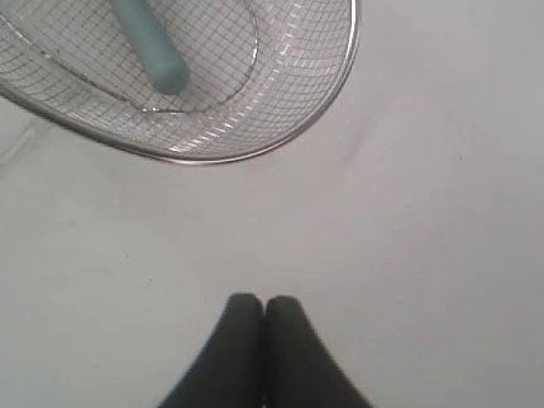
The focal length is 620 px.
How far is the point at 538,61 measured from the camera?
1.519ft

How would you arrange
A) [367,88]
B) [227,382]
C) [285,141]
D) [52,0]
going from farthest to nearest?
[367,88] → [52,0] → [285,141] → [227,382]

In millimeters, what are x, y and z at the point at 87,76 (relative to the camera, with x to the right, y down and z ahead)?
(-111, -77, 374)

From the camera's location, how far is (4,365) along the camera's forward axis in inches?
13.24

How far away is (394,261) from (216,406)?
33.8cm

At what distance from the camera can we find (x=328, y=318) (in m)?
0.388

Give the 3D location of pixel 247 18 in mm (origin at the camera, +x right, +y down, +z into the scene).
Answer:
(-16, -122, 407)

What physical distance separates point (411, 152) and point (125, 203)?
19.3 centimetres

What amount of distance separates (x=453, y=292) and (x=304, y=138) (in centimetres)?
14.0

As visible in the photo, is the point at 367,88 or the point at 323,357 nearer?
the point at 323,357

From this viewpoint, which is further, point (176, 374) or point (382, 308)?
point (382, 308)

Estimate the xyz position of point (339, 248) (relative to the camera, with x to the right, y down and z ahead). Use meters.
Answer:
(0.043, 0.028, 0.398)

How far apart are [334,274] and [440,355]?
86 millimetres

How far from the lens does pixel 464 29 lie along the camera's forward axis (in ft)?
1.481

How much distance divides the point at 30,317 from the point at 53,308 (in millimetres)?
12

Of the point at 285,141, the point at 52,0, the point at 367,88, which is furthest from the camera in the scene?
the point at 367,88

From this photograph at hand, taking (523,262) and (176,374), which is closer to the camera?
(176,374)

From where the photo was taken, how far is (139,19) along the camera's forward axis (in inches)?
14.43

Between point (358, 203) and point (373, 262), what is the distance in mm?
39

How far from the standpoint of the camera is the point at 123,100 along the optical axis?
0.376 meters

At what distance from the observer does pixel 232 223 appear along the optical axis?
1.256 ft

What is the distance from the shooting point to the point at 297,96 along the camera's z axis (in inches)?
14.31

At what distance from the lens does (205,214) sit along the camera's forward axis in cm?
37.9
